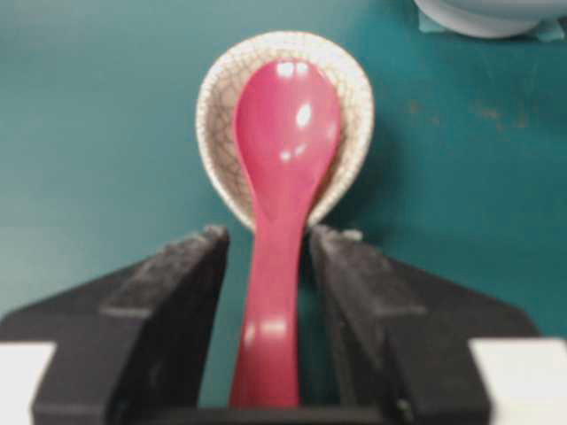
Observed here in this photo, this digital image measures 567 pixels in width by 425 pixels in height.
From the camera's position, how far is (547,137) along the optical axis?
0.766 feet

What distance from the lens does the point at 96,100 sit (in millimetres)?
242

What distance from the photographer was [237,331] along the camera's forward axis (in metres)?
0.189

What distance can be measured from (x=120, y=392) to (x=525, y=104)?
22.0 cm

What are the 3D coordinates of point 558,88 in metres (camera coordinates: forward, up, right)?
(0.248, 0.057, 0.120)

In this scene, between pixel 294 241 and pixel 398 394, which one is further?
pixel 294 241

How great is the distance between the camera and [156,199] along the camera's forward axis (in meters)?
0.216

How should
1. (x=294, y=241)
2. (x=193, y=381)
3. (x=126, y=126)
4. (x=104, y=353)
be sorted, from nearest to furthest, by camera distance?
(x=104, y=353) → (x=193, y=381) → (x=294, y=241) → (x=126, y=126)

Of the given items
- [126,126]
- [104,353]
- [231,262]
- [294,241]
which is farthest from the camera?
[126,126]

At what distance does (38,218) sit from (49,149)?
3.3 centimetres

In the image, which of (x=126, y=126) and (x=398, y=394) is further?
(x=126, y=126)

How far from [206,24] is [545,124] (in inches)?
6.13

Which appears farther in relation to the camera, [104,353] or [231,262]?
[231,262]

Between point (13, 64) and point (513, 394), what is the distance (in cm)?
25.0

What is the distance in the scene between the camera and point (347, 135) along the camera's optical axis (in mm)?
205

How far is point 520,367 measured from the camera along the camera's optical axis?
76mm

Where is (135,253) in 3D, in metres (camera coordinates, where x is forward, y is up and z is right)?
(0.203, -0.012, -0.051)

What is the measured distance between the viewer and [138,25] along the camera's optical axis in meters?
0.268

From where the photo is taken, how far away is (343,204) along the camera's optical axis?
21.6 centimetres

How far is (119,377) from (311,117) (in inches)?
5.85

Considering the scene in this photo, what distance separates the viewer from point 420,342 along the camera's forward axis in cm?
7.8

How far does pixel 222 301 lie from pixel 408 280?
0.102m

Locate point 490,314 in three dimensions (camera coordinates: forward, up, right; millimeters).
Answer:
(84, -14, 31)
